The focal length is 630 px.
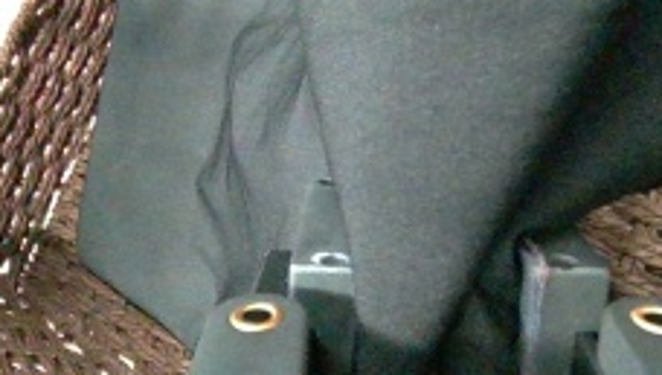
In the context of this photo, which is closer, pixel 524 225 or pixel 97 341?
pixel 524 225

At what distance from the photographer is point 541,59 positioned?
0.065 m

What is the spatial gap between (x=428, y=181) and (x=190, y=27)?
8.94 inches

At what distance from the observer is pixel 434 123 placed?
0.070m

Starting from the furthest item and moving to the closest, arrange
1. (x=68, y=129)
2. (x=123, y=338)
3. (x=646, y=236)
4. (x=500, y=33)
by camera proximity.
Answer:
1. (x=68, y=129)
2. (x=123, y=338)
3. (x=646, y=236)
4. (x=500, y=33)

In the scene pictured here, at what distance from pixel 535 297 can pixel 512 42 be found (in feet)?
0.099

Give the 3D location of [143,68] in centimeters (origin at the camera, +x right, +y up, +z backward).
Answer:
(-8.7, 5.6, -29.7)

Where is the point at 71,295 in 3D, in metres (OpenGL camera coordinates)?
(-0.129, -0.053, -0.320)

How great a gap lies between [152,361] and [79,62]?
161 millimetres

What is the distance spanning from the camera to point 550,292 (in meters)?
0.073

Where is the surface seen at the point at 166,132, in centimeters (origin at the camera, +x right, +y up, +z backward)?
(-7.1, 2.4, -27.6)

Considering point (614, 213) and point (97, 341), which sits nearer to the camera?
point (614, 213)

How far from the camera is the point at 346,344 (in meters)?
0.079

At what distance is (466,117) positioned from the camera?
0.069 m

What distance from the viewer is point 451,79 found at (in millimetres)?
68

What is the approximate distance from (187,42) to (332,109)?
21.7cm

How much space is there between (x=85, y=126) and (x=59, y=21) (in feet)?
0.187

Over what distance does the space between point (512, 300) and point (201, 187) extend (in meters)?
0.185

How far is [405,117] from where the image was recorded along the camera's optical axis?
0.232 feet

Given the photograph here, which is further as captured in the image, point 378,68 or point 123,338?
point 123,338

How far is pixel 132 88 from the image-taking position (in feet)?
0.991

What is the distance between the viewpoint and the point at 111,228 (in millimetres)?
295

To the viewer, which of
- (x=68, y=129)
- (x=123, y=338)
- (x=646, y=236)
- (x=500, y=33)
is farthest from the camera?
(x=68, y=129)
